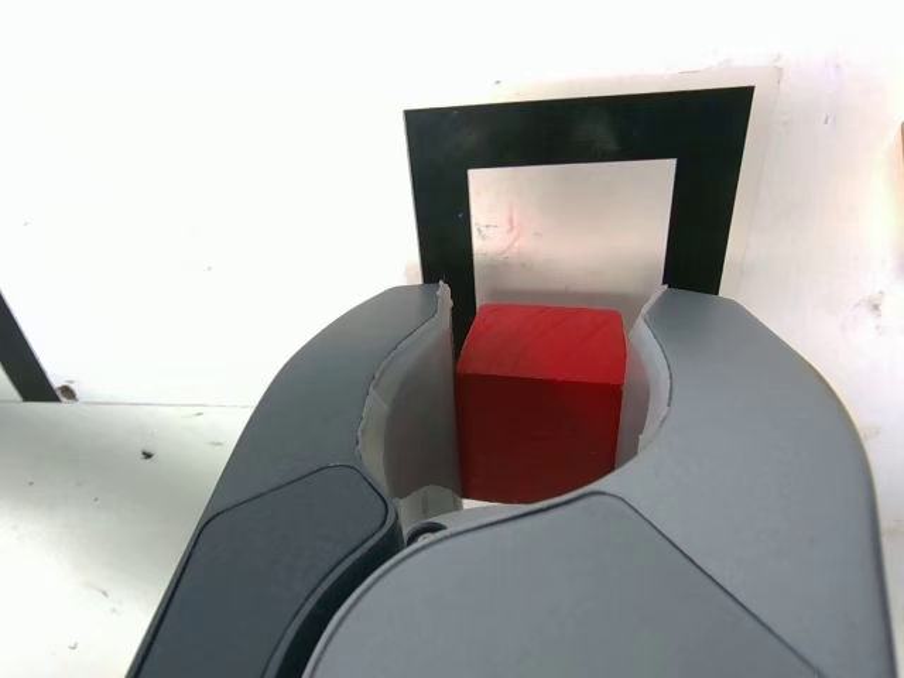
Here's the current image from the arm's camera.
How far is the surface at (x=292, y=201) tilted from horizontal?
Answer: around 0 deg
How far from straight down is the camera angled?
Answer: around 31 deg
